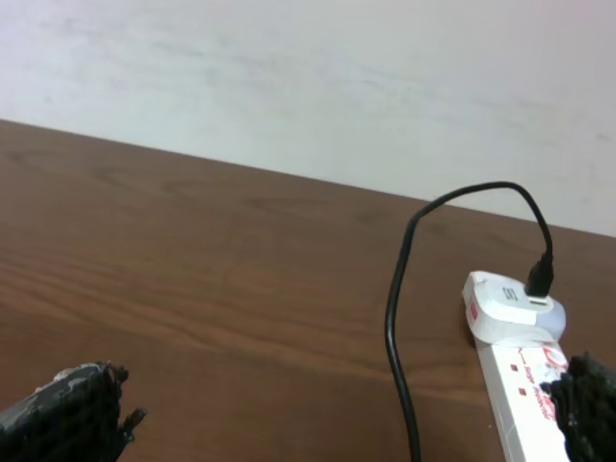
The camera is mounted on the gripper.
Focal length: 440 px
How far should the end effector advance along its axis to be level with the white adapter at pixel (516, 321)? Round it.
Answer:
approximately 21 cm
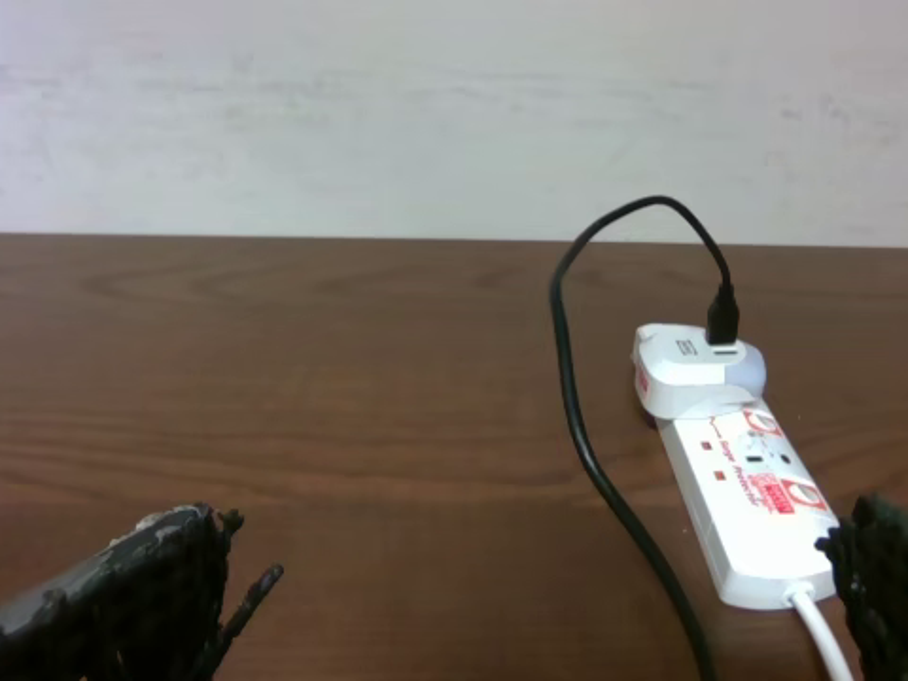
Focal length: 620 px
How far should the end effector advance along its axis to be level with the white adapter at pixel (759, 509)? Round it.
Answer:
approximately 15 cm
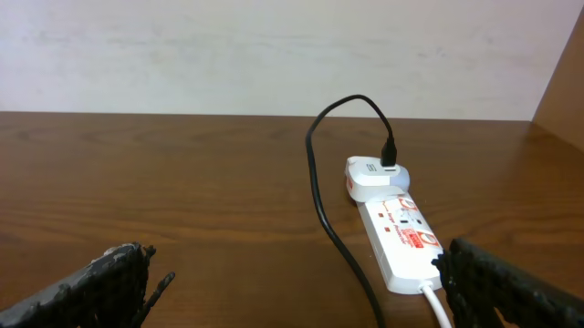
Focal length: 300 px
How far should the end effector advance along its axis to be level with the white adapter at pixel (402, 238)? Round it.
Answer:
approximately 16 cm
